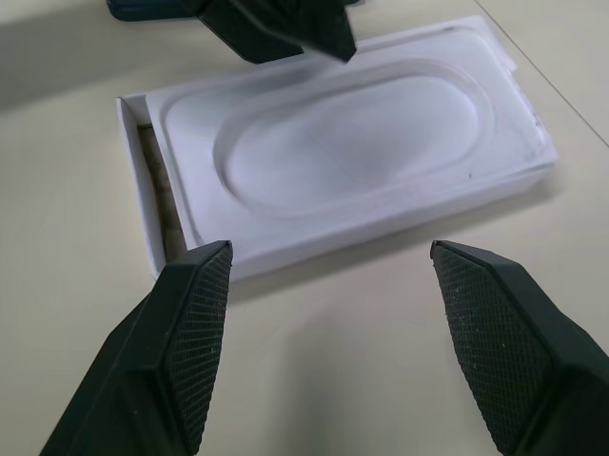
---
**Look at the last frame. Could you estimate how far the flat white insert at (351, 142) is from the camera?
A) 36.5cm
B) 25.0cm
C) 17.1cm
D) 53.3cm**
C

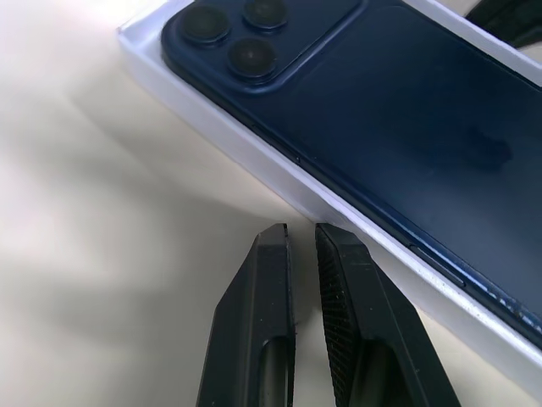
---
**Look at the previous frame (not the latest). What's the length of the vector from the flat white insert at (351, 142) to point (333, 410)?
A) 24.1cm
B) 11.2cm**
B

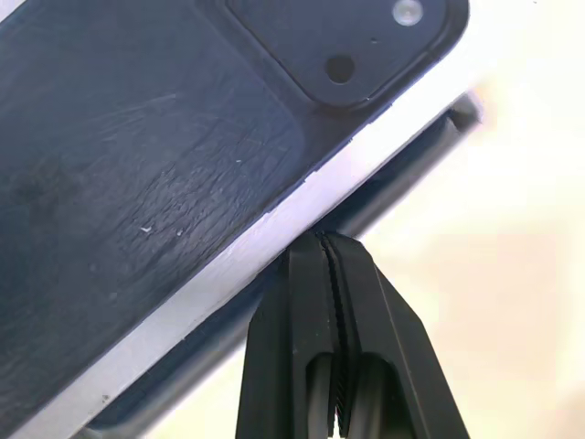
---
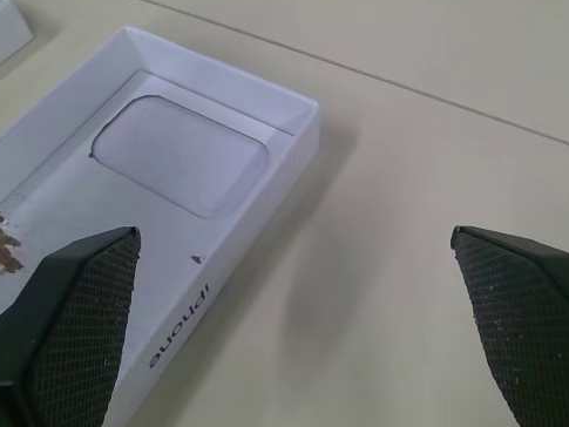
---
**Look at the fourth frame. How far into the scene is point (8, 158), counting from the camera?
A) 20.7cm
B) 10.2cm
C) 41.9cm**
A

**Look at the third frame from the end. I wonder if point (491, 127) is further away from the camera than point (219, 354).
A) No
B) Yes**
B

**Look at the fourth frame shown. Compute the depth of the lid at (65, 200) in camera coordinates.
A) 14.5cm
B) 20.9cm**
B

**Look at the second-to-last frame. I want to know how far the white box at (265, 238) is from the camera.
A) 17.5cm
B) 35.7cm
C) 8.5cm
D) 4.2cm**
C

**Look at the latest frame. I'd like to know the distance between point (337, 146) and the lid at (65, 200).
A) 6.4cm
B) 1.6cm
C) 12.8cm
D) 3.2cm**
C

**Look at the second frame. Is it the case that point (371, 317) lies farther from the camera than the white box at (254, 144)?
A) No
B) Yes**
A

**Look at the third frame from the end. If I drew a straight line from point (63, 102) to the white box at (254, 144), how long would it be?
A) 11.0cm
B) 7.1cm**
B

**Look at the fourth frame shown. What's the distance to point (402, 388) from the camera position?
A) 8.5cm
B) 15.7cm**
B

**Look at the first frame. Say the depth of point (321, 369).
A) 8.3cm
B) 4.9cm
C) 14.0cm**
C

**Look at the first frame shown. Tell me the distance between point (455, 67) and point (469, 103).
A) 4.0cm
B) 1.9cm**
B

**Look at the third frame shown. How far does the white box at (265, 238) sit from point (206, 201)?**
1.7cm

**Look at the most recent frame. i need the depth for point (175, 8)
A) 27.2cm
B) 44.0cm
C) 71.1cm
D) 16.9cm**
A

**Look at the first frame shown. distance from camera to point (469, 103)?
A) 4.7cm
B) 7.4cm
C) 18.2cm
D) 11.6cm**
C

